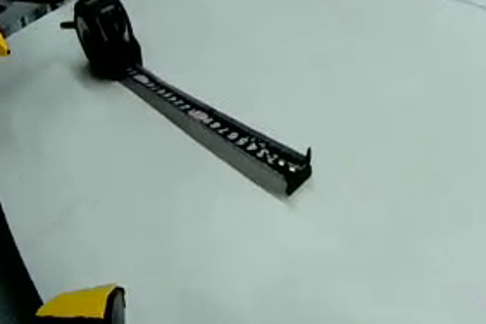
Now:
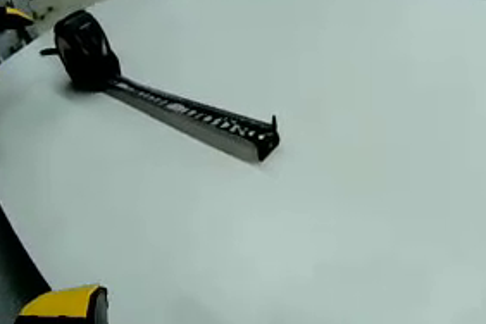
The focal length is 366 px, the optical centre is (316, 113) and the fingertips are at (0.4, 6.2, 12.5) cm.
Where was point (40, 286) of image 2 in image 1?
[30, 292]
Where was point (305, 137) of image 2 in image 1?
[338, 169]
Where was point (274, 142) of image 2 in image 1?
[305, 175]
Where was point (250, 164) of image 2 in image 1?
[277, 197]
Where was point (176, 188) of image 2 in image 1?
[191, 212]
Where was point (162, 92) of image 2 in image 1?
[185, 94]
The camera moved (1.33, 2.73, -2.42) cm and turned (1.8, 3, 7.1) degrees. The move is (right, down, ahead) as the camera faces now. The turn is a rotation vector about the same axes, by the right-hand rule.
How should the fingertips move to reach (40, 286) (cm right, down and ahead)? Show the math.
Same point in image 1: (30, 292)
Lens distortion: too large to triangulate
Depth ~ 17.6 cm
Right of the camera ~ -18.9 cm
Down from the camera ~ 11.8 cm
Offset = (right, down, depth) - fingertips = (-18.9, 11.8, 17.6) - (0.4, 6.2, 12.5) = (-19.3, 5.6, 5.1) cm
Between the fingers? no
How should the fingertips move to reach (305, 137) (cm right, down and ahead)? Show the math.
Same point in image 1: (338, 169)
Lens distortion: small
With the camera's turn undone = (338, 169) rotated by (-1.8, -3, -7.1) degrees = (326, 179)
Disparity in y = 179 - 137 = 42 px
Pixels from centre = 179 - 113 = 66 px
Depth = (focal length * move down - pixels from centre * move ahead) / disparity = (366 * 2.73 - 66 * (-2.42)) / 42 = (999.18 - (-159.72)) / 42 = 1158.9 / 42 = 27.6 cm
Right of the camera = (x - centre x) * depth / focal length = (305 - 316) * 27.6 / 366 = -0.8 cm
Down from the camera = (y - centre y) * depth / focal length = (137 - 113) * 27.6 / 366 = 1.8 cm
Offset = (right, down, depth) - fingertips = (-0.8, 1.8, 27.6) - (0.4, 6.2, 12.5) = (-1.2, -4.4, 15.1) cm
Between the fingers? no
